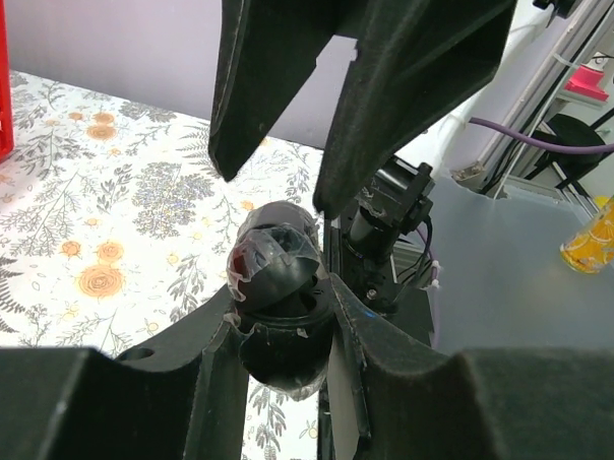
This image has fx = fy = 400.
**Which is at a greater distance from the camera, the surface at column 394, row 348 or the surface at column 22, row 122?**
the surface at column 22, row 122

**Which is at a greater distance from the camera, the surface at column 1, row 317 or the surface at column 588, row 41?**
the surface at column 588, row 41

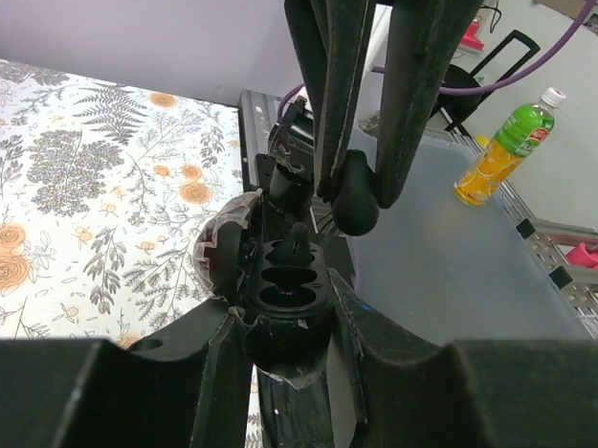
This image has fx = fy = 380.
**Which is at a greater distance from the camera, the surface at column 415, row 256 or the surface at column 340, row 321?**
the surface at column 415, row 256

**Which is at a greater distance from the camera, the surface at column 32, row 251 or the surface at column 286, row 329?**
the surface at column 32, row 251

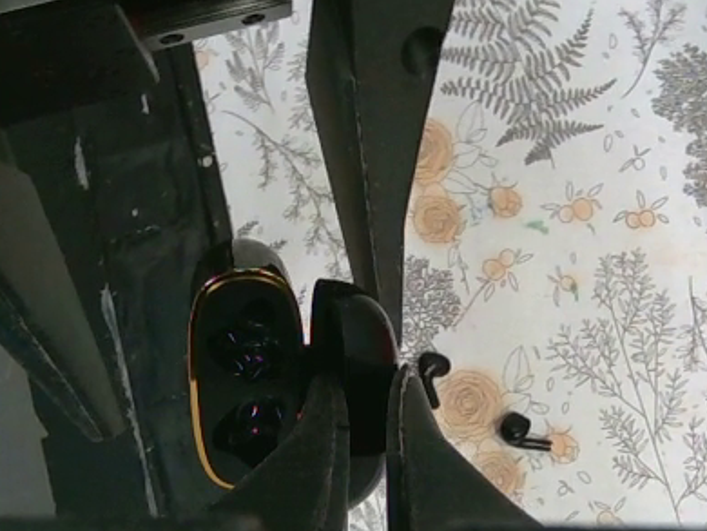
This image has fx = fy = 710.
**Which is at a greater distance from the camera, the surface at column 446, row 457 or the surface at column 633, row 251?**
the surface at column 633, row 251

